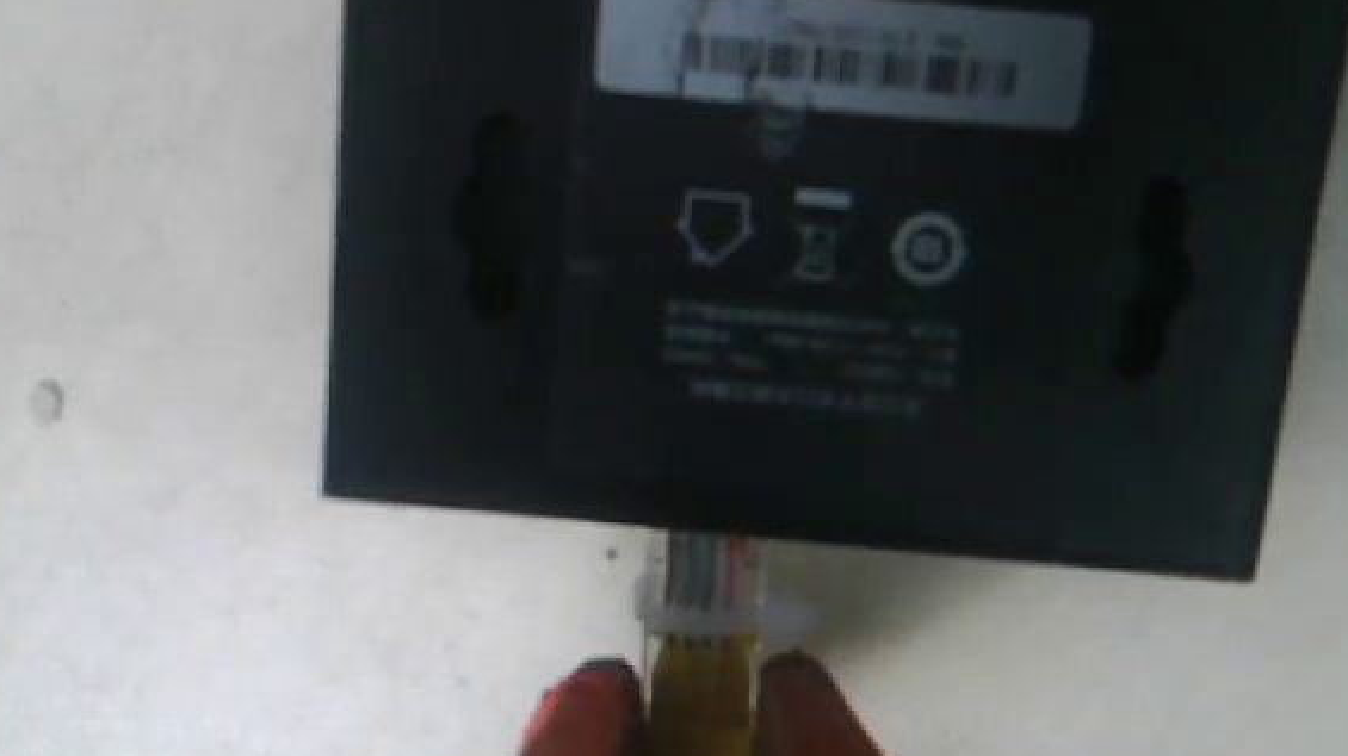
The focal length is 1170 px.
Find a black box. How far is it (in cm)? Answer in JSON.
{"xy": [836, 220], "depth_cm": 9.7}
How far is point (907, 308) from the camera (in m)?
0.099
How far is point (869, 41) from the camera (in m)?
0.093
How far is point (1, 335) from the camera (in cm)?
12.5
